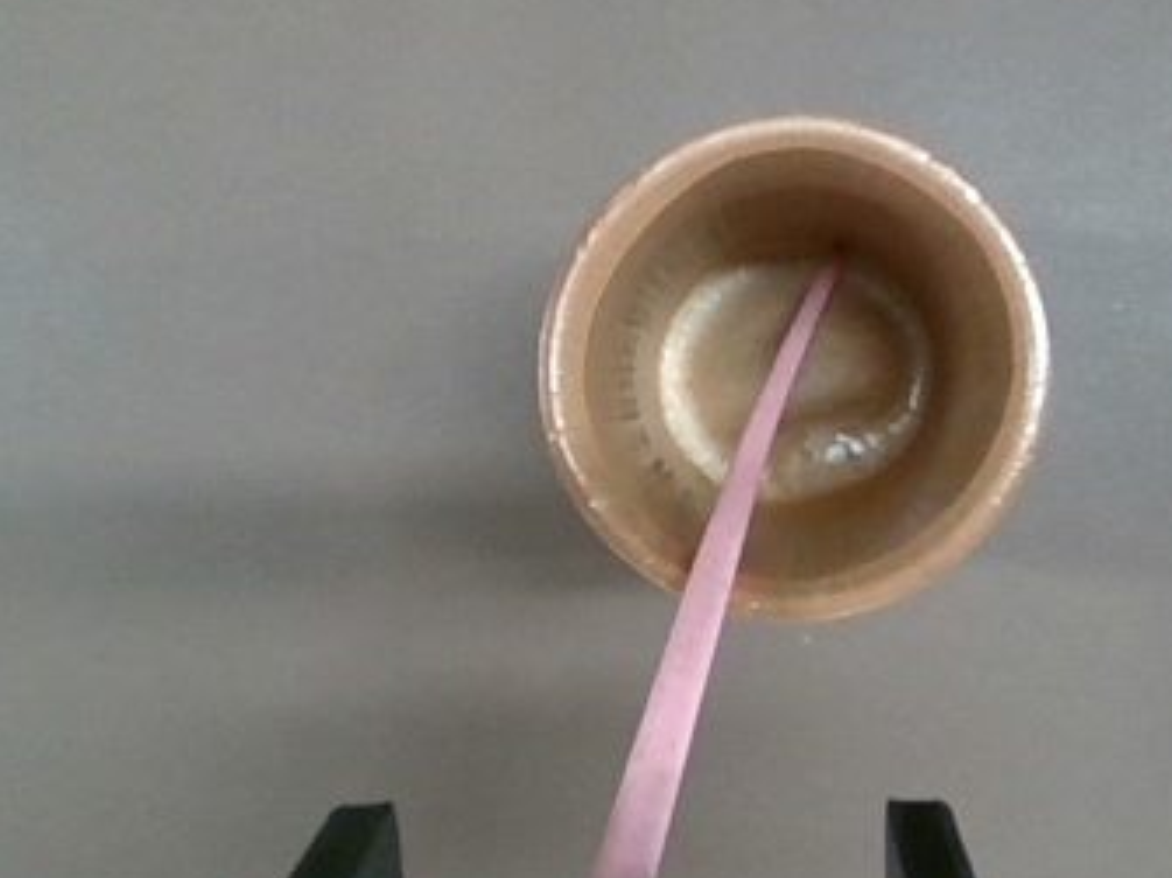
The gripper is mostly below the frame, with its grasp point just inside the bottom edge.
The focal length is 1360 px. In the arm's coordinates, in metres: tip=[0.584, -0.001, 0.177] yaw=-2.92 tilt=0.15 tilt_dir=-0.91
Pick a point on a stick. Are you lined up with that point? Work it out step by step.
Stick: pixel (683, 704)
Where the gripper would land: (639, 865)
Error right in the image ≈ 0.004 m
Error up in the image ≈ 0.014 m
Image right, in the arm's axes = (cos(yaw), sin(yaw)) = (cos(-2.92), sin(-2.92)) = (-0.976, -0.220)
Image up, in the arm's axes = (-sin(yaw), cos(yaw)) = (0.220, -0.976)
Move = error right × image right + error up × image up = 0.004 × (-0.976, -0.220) + 0.014 × (0.220, -0.976) = (-0.001, -0.015) m
Goal = tip + move = (0.584, -0.001) + (-0.001, -0.015) = (0.583, -0.016) m
Length of the move = √((-0.001)² + (-0.015)²) = 0.015 m
Lined up (within 0.02 m)? 0.015 < 0.02, so yes
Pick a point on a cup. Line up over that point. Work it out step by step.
Cup: pixel (984, 278)
Where the gripper would land: (639, 865)
Error right in the image ≈ 0.052 m
Error up in the image ≈ 0.075 m
Image right, in the arm's axes = (cos(yaw), sin(yaw)) = (cos(-2.92), sin(-2.92)) = (-0.976, -0.220)
Image up, in the arm's axes = (-sin(yaw), cos(yaw)) = (0.220, -0.976)
Move = error right × image right + error up × image up = 0.052 × (-0.976, -0.220) + 0.075 × (0.220, -0.976) = (-0.034, -0.085) m
Goal = tip + move = (0.584, -0.001) + (-0.034, -0.085) = (0.550, -0.086) m
Length of the move = √((-0.034)² + (-0.085)²) = 0.092 m
Already lined up (within 0.02 m)? 0.092 ≥ 0.02, so no
